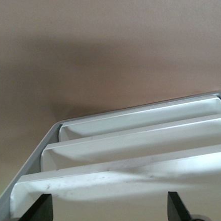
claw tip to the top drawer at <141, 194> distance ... 0.05 m.
